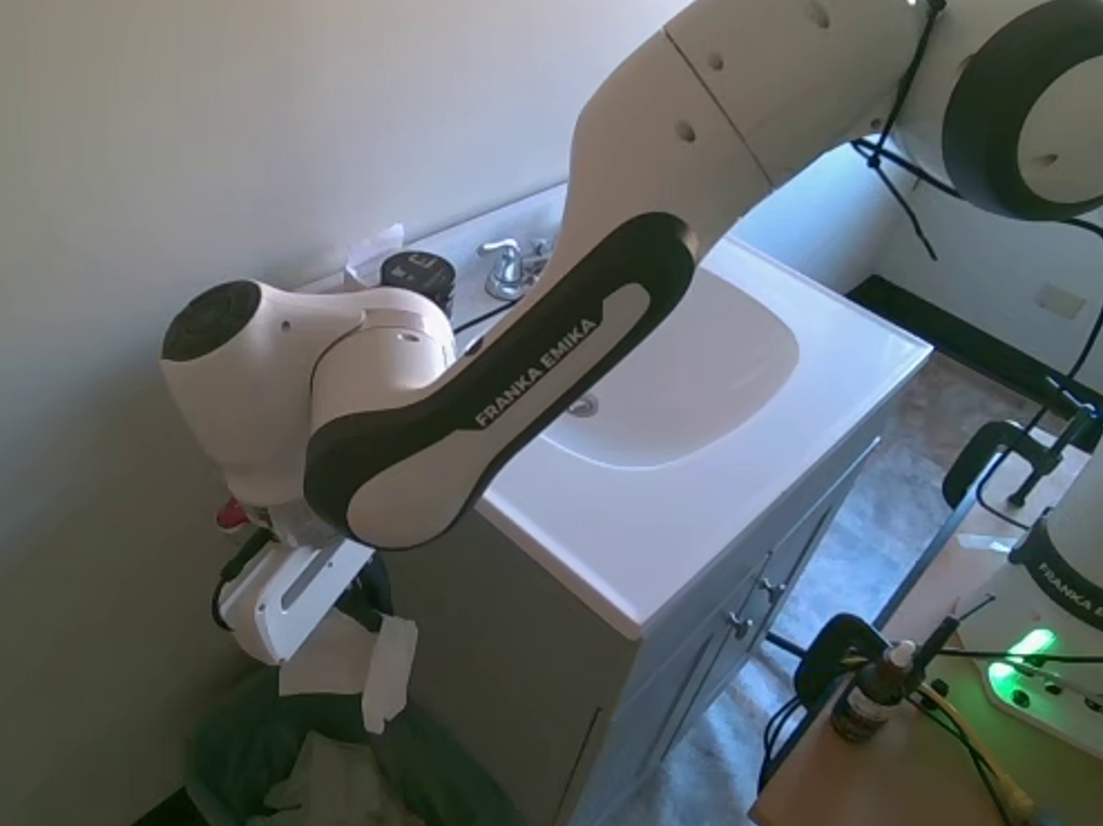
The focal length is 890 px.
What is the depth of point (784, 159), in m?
0.468
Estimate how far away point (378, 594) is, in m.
0.740
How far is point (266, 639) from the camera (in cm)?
62.8
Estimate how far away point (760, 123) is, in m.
0.450
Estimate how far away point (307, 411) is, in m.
0.563
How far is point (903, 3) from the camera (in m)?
0.435
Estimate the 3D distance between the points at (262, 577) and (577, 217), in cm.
33.4
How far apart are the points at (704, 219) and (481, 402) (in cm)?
15.3
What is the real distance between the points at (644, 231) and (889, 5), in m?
0.159
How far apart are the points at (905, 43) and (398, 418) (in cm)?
32.1
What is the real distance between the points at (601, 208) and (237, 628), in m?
0.392
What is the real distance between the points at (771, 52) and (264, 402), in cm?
34.2
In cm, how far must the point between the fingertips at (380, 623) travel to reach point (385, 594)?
4.0
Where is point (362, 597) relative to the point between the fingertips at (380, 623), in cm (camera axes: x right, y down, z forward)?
-0.7, -3.4, -5.0
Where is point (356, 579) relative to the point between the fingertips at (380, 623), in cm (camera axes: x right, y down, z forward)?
-1.0, -5.1, -6.4
